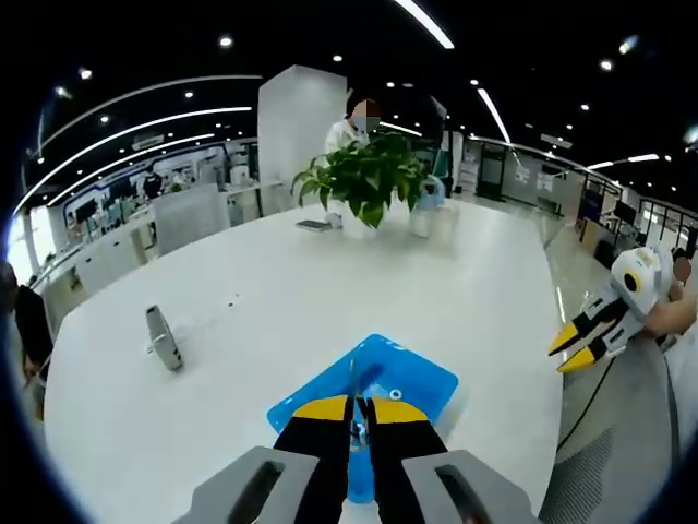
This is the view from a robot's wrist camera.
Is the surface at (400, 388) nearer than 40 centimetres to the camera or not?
yes
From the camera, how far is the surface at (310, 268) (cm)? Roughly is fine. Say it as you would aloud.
fifty-five centimetres
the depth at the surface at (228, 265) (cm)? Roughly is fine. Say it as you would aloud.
fifty-six centimetres
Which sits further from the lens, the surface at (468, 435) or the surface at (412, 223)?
the surface at (412, 223)
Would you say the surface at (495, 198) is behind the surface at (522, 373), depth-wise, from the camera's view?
yes
